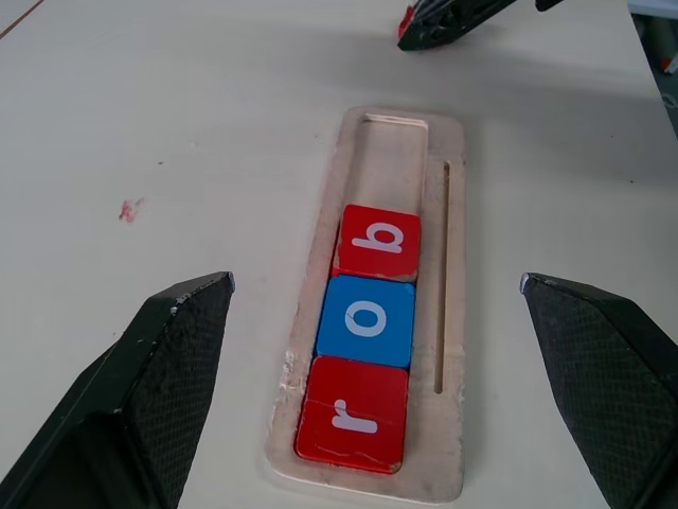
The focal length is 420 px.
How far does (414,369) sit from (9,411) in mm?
131

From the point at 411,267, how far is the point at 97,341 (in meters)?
0.114

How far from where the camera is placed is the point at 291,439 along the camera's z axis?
0.124 meters

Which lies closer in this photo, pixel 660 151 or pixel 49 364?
pixel 49 364

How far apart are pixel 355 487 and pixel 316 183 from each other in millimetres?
122

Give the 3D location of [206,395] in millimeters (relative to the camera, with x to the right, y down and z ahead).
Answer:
(-27, 28, 85)

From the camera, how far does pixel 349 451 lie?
0.118 m

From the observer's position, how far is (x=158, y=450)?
6.4cm

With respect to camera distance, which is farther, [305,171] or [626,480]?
[305,171]

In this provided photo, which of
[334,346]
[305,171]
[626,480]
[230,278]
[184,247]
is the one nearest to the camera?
[626,480]

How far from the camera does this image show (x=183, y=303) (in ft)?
0.245

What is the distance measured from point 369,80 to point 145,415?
0.697 ft

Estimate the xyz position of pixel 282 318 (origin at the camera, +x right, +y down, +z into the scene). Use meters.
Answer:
(-0.021, 0.023, 0.153)

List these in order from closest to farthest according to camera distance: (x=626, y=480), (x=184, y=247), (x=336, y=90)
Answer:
(x=626, y=480)
(x=184, y=247)
(x=336, y=90)

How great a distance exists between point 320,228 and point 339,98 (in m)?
0.091

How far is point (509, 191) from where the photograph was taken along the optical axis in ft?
0.630

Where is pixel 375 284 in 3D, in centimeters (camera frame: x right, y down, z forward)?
(1.3, 1.0, 14.7)

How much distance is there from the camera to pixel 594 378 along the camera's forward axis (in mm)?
75

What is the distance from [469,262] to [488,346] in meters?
0.036

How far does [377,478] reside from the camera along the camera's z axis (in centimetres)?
11.9

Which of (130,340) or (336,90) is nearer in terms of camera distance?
(130,340)

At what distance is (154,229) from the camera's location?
0.172 meters

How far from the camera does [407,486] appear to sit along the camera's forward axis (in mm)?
118
